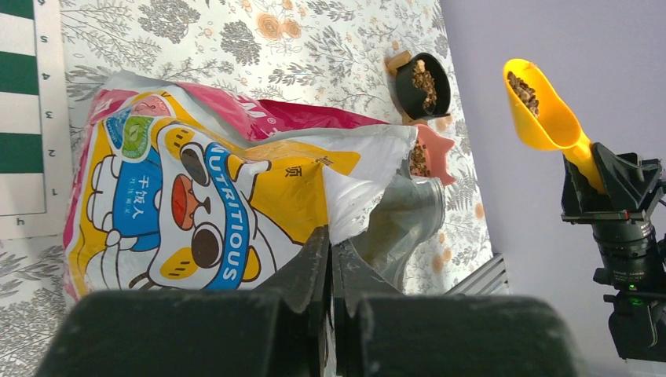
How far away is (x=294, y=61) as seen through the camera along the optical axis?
0.513 meters

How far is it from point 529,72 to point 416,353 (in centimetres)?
38.3

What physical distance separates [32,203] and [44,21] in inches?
6.98

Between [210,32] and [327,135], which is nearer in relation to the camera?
[327,135]

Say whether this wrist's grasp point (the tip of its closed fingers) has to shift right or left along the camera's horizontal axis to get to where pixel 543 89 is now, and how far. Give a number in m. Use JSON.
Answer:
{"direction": "right", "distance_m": 0.220}

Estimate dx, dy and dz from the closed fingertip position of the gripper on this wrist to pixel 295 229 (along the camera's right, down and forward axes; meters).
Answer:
(-0.016, -0.001, 0.006)

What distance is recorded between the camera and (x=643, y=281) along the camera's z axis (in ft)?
1.333

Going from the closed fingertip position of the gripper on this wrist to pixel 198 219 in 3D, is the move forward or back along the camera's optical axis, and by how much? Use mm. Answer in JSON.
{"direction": "forward", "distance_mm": 28}

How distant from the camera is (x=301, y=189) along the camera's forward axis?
155 mm

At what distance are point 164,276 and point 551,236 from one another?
83.6 centimetres

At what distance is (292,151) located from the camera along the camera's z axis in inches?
6.94

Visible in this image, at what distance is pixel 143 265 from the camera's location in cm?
19.0

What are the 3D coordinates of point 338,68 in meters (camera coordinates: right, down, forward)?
(0.007, -0.209, 0.571)

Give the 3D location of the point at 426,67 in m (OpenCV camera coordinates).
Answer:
(0.184, -0.249, 0.671)

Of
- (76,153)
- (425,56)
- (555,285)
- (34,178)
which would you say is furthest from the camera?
(555,285)

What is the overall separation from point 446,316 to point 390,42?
2.339 ft

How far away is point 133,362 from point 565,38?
86.3cm

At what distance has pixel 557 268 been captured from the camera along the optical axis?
778 mm

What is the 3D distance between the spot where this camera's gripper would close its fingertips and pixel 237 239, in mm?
49

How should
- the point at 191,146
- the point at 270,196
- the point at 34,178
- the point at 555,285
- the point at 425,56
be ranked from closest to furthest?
the point at 270,196 < the point at 191,146 < the point at 34,178 < the point at 425,56 < the point at 555,285

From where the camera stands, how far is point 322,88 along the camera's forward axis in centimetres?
54.3

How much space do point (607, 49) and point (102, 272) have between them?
2.766 feet

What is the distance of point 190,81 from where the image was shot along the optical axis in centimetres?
41.0

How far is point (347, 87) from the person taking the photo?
1.897 feet

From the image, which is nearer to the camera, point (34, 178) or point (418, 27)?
point (34, 178)

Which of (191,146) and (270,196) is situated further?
(191,146)

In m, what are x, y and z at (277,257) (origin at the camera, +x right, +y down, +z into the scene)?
(-0.027, 0.031, 0.159)
